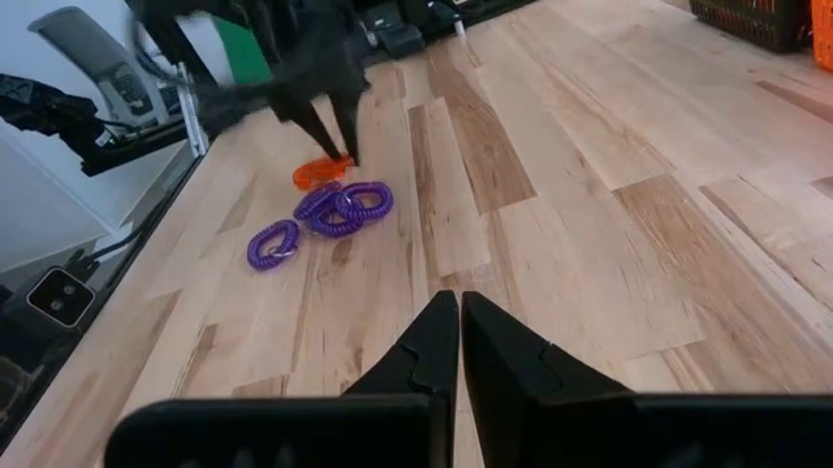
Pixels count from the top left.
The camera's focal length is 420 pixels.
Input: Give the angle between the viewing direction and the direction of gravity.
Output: 53°
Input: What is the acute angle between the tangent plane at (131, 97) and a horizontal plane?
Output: 73°
